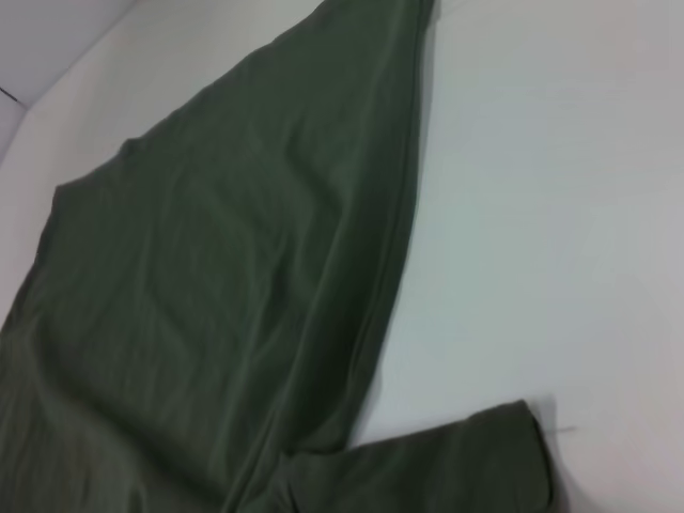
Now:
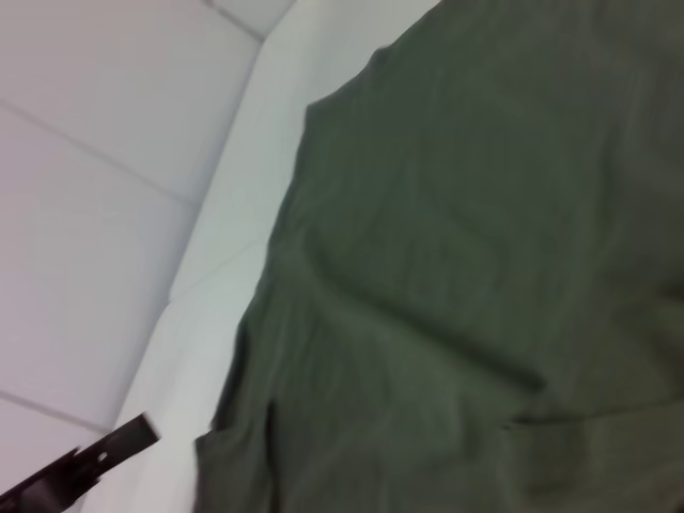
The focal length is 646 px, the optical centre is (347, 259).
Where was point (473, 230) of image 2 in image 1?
[183, 329]
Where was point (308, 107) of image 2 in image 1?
[58, 187]
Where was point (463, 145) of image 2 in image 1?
[185, 246]
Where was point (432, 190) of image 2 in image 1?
[156, 287]
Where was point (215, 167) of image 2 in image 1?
out of view
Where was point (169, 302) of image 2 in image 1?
out of view
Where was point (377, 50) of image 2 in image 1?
[127, 140]
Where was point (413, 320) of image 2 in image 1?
[122, 416]
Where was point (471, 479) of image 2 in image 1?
out of view
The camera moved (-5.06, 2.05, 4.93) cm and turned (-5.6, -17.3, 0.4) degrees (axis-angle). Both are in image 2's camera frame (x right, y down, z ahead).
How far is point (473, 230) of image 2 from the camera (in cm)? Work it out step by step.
In image 1: (183, 329)
Lens distortion: small
Corrected for the turn = (183, 329) rotated by (5.6, 17.3, -0.4) degrees = (382, 264)
Shift in x = 382 − 473 = -91 px
Pixels from centre = 382 − 347 = 35 px
Depth = (focal length × move right − pixels from centre × move ahead) ÷ shift = (646 × (-5.06) − 35 × 4.93) ÷ (-91) = (-3268.76 − 172.55) ÷ (-91) = -3441.31 ÷ (-91) = 37.8 cm
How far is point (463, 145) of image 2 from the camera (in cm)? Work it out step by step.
In image 1: (185, 246)
Lens distortion: small
Corrected for the turn = (185, 246) rotated by (5.6, 17.3, -0.4) degrees = (383, 184)
Shift in x = 383 − 463 = -80 px
Pixels from centre = 383 − 347 = 36 px
Depth = (focal length × move right − pixels from centre × move ahead) ÷ shift = (646 × (-5.06) − 36 × 4.93) ÷ (-80) = (-3268.76 − 177.48) ÷ (-80) = -3446.24 ÷ (-80) = 43.1 cm
